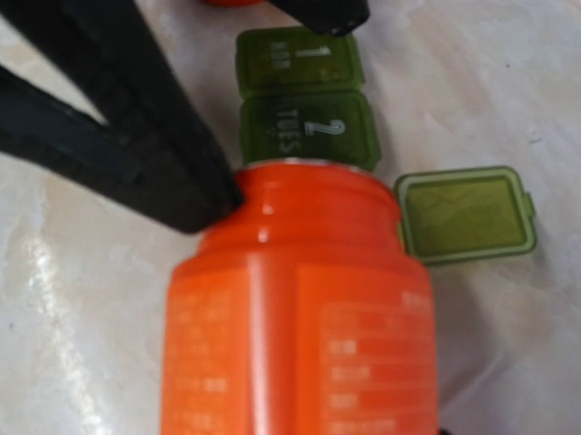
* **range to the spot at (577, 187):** 15.5 cm
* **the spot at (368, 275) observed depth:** 6.9 cm
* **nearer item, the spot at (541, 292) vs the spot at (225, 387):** the spot at (225, 387)
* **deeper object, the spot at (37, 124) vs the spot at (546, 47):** the spot at (546, 47)
